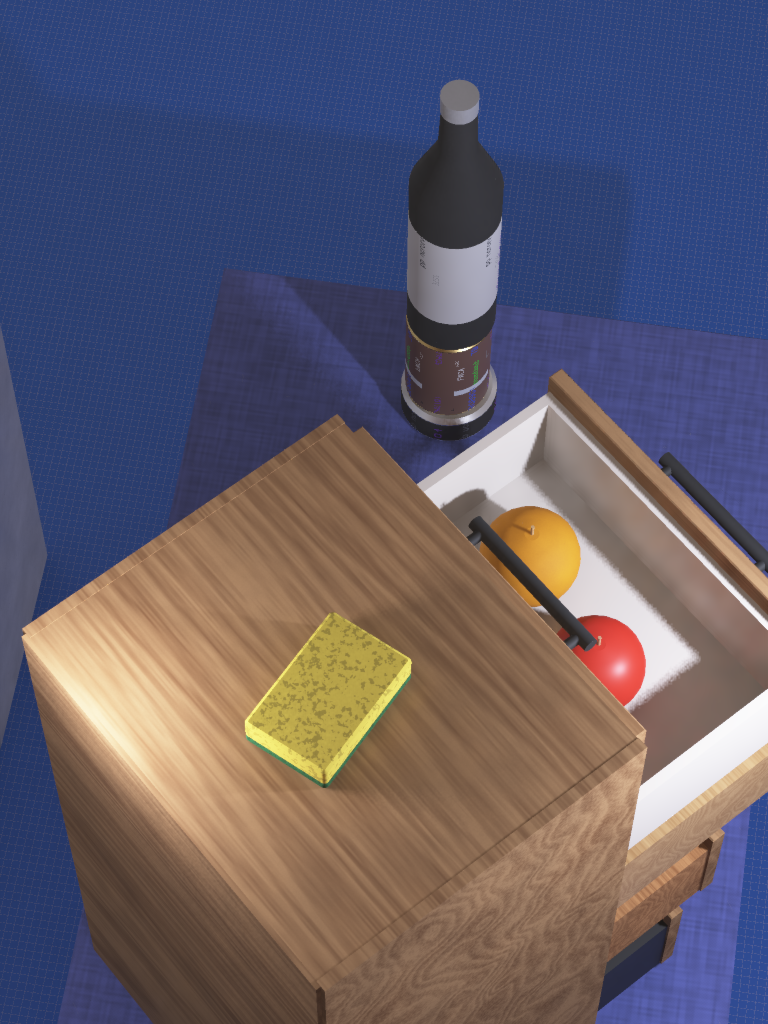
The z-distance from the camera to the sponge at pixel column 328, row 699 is one hundred eighty-five centimetres.
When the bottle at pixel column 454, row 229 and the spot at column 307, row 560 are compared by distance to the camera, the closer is the spot at column 307, row 560.
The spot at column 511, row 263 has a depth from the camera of three hundred forty-eight centimetres.
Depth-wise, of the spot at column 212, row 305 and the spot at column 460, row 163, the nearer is the spot at column 460, row 163.
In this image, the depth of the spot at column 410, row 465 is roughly two hundred sixty centimetres.
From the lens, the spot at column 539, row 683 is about one hundred eighty-eight centimetres away.
